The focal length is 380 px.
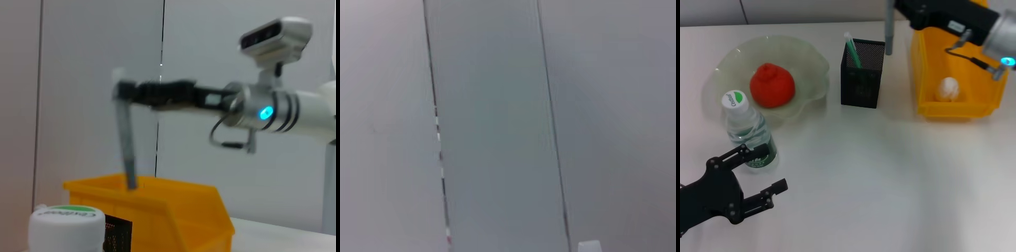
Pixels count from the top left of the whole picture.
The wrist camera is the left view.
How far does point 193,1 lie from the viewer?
964 mm

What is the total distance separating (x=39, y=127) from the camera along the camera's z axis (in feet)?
2.10

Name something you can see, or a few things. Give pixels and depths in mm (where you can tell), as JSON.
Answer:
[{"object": "knife", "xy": [126, 148]}, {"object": "bottle cap", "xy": [66, 227], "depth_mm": 154}, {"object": "trash can", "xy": [174, 220], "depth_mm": 460}]

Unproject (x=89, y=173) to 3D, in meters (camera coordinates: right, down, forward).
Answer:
(-0.154, 0.094, 0.758)

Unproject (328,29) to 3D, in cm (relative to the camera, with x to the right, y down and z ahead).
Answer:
(35.0, -21.2, 84.6)

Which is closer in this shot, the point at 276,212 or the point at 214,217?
the point at 214,217

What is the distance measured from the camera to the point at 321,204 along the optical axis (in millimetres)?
846

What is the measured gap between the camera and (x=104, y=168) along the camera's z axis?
798 millimetres

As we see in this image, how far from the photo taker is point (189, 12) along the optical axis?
967 mm

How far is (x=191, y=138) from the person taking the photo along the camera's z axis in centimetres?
95.6

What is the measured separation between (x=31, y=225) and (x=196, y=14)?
0.87 meters

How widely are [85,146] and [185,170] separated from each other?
0.31 meters

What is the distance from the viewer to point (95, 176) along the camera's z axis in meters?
0.78

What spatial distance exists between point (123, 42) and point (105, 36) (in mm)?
64

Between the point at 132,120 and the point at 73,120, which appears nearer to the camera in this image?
the point at 73,120

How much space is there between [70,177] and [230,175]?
392 millimetres

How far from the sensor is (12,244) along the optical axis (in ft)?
1.99

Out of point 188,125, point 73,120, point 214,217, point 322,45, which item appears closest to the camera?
point 214,217
